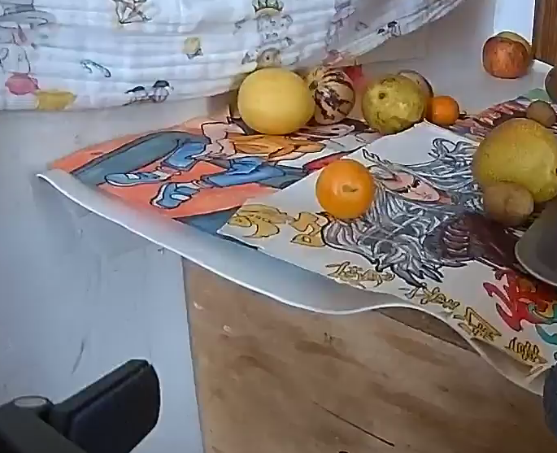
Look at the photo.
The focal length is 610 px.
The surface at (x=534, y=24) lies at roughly 82.9 centimeters from the camera.
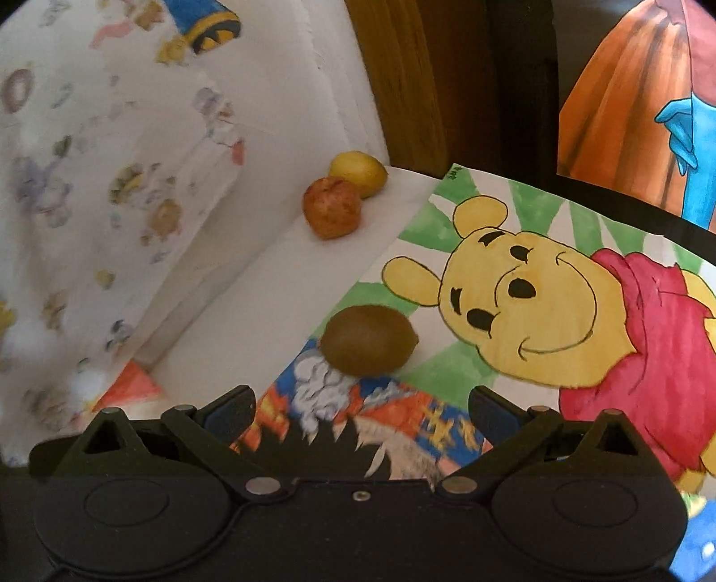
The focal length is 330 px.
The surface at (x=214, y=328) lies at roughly 31.2 centimeters from the camera.
